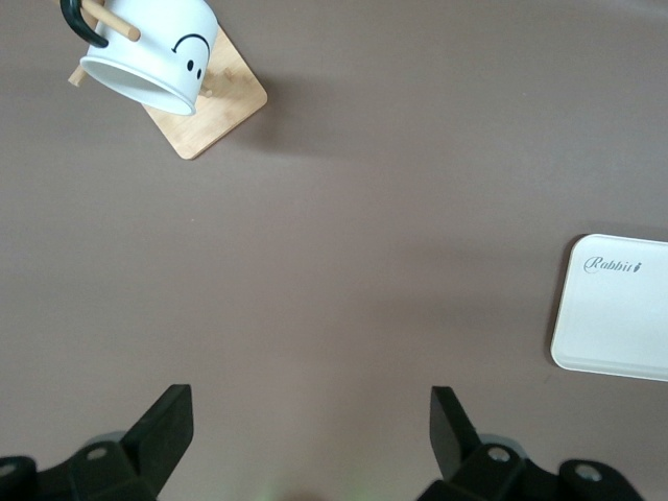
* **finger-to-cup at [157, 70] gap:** 30 cm
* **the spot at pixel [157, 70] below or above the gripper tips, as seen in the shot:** above
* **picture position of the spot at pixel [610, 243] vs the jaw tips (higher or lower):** higher
